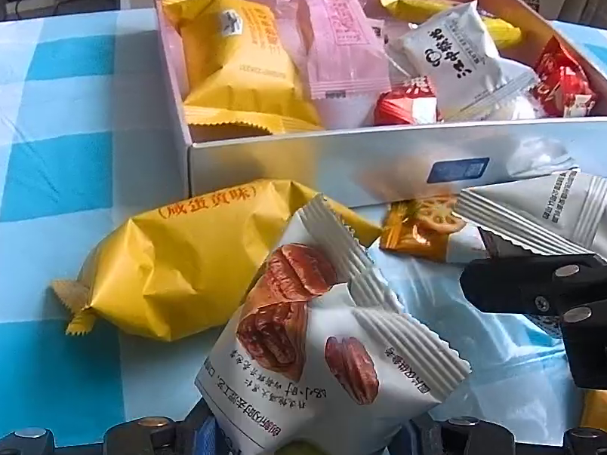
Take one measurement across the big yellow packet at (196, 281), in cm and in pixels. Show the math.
Actual span ≈ 4.3 cm
Opposite edges: (172, 203), (211, 326)
Span in the image = √((211 - 172)² + (326 - 203)²) = 129 px
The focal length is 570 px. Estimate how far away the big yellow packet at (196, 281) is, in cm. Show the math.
Depth = focal length · actual span / span in the image = 570 · 4.3 / 129 = 19.0 cm
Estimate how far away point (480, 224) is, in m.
0.170
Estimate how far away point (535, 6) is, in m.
1.080
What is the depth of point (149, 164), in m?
0.262
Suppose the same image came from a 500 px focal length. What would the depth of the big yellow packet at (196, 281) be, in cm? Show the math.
Depth = focal length · actual span / span in the image = 500 · 4.3 / 129 = 16.7 cm
